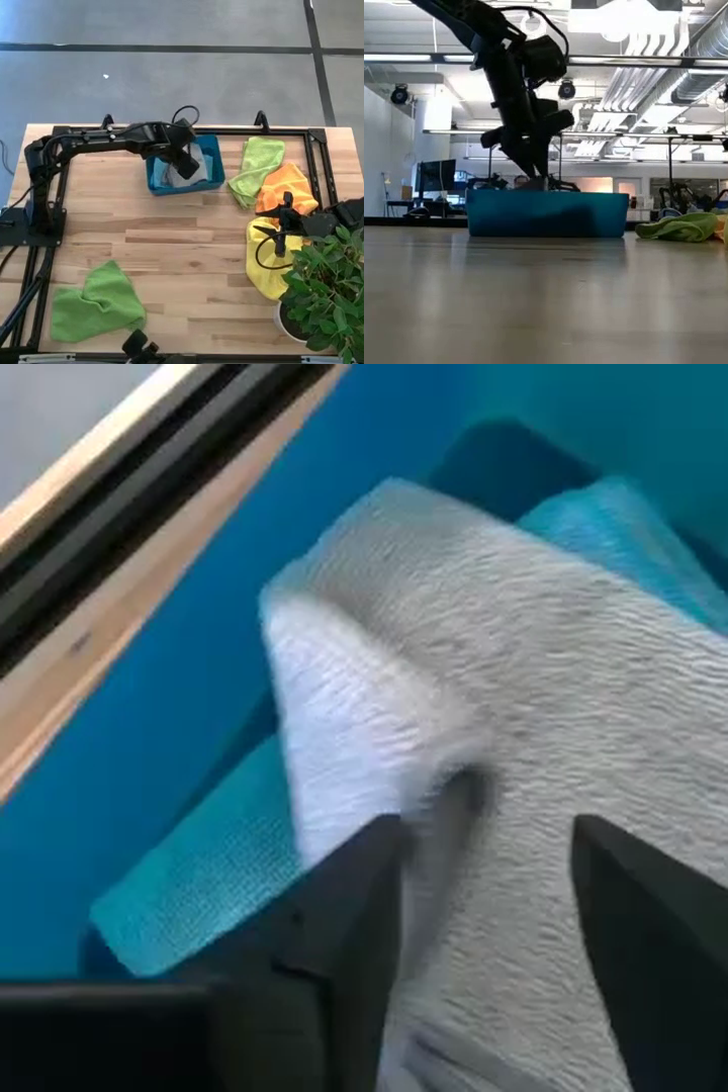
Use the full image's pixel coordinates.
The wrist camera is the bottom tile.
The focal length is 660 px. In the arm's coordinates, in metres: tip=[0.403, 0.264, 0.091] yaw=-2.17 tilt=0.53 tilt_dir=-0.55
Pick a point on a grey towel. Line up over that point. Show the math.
Grey towel: pixel (595, 708)
Going straight down, the gripper lands at: (487, 850)
Error right in the image ≈ 0.027 m
Error up in the image ≈ 0.034 m
Image right, in the arm's axes = (cos(yaw), sin(yaw)) = (cos(-2.17), sin(-2.17)) = (-0.564, -0.826)
Image up, in the arm's axes = (-sin(yaw), cos(yaw)) = (0.826, -0.564)
Move = error right × image right + error up × image up = 0.027 × (-0.564, -0.826) + 0.034 × (0.826, -0.564) = (0.013, -0.041) m
Goal = tip + move = (0.403, 0.264) + (0.013, -0.041) = (0.416, 0.223) m
Length of the move = √(0.013² + (-0.041)²) = 0.043 m
Lined up to begin with (within 0.02 m)? 0.043 ≥ 0.02, so no
